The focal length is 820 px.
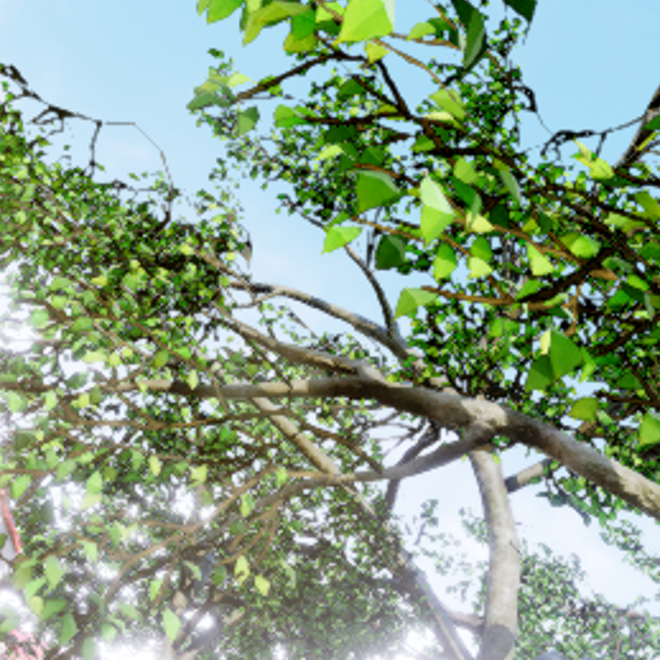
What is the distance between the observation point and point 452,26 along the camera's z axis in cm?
266

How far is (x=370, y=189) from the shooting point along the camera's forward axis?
156cm

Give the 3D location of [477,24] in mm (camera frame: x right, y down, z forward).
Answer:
(267, -573, 1523)

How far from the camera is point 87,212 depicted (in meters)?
16.8

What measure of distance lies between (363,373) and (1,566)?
11.3 feet

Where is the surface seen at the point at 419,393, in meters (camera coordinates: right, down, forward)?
(0.72, 0.52, 7.12)

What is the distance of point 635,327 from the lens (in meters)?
3.31

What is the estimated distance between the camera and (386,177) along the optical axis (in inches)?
63.6

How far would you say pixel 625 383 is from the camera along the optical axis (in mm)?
3937

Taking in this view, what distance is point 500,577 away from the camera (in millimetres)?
17230

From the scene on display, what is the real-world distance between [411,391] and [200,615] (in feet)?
32.1

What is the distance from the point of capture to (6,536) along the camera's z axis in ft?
19.3

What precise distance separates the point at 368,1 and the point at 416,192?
5.66 feet

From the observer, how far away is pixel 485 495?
59.8 feet

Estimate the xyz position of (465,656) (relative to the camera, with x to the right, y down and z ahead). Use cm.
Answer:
(246, 616, 1639)

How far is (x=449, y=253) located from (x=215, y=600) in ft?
43.2
